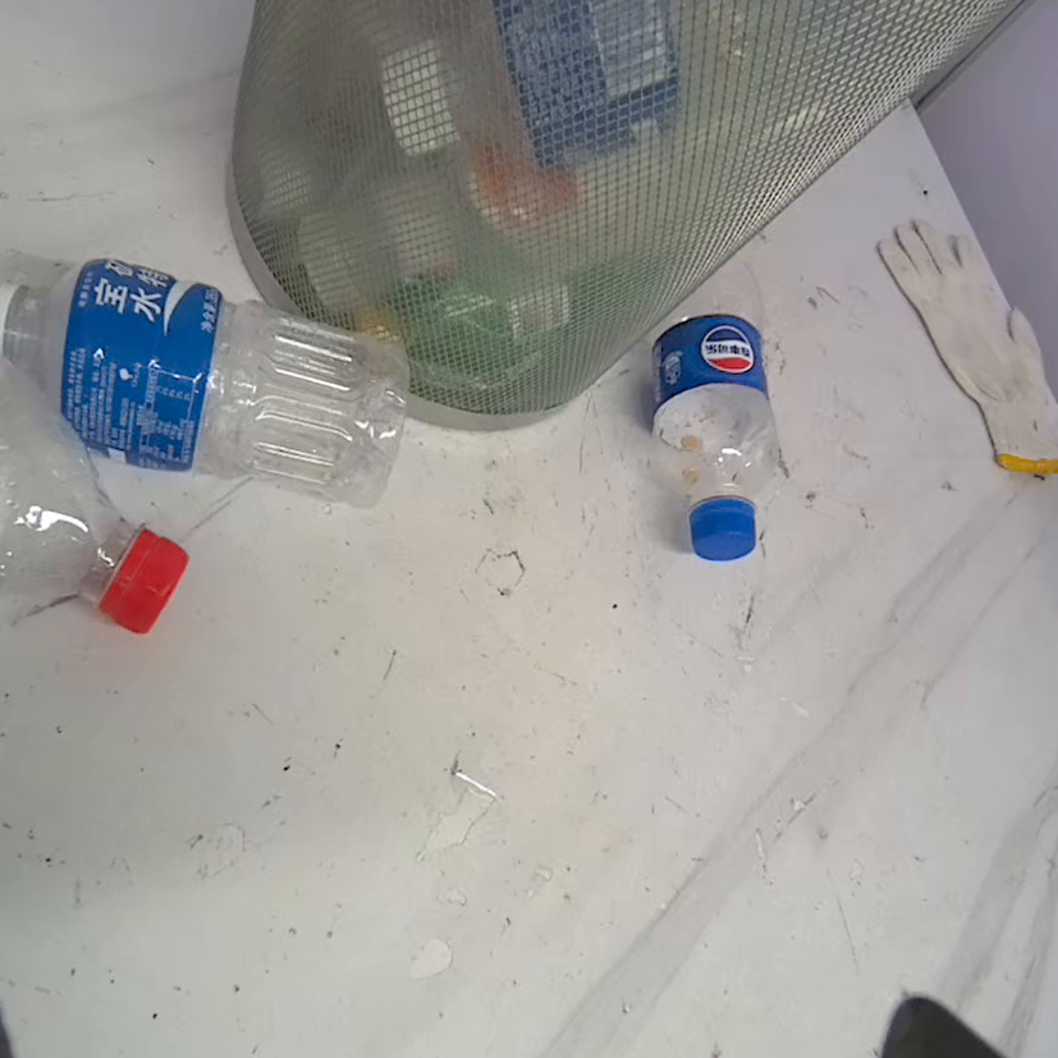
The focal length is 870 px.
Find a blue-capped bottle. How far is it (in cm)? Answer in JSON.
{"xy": [720, 456], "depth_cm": 42.7}
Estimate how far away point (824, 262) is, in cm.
61.6
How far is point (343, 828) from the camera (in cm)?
31.8
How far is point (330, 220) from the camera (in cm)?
33.8
